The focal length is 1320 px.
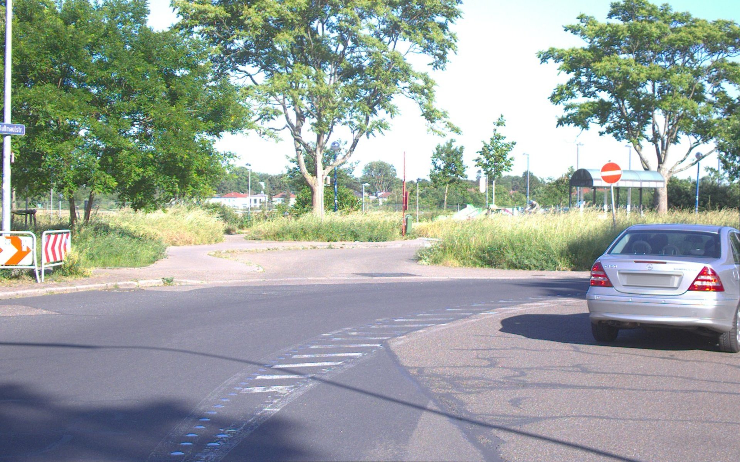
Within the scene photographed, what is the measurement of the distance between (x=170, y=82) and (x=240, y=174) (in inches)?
146

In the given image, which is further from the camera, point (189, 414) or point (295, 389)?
point (295, 389)

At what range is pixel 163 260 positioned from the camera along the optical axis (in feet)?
101

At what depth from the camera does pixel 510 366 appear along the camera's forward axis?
43.2 feet

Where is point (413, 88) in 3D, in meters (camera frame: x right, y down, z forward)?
(1.86, -5.49, 53.01)

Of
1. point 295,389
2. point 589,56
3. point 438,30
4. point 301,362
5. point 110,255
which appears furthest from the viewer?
point 589,56

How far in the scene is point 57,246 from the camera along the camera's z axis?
96.7 ft

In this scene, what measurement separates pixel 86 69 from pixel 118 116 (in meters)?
1.33

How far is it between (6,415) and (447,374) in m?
4.49

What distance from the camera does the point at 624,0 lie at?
66.2 metres

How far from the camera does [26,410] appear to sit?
9.80 m

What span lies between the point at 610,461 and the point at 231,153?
26.0m

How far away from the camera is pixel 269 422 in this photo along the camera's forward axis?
934cm

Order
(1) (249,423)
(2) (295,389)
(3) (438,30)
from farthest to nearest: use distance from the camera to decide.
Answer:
(3) (438,30)
(2) (295,389)
(1) (249,423)

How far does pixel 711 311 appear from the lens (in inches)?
547

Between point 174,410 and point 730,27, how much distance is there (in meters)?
56.0

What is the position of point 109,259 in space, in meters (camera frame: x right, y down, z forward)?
(-5.78, 0.73, 29.55)

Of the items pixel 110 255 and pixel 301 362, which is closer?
pixel 301 362

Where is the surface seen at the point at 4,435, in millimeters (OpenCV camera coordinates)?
(-2407, 1379, 8745)

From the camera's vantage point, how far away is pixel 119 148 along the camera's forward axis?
32.6 m

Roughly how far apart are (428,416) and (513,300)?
11.7 meters

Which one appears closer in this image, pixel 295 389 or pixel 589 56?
pixel 295 389

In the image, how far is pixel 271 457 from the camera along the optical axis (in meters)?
8.09
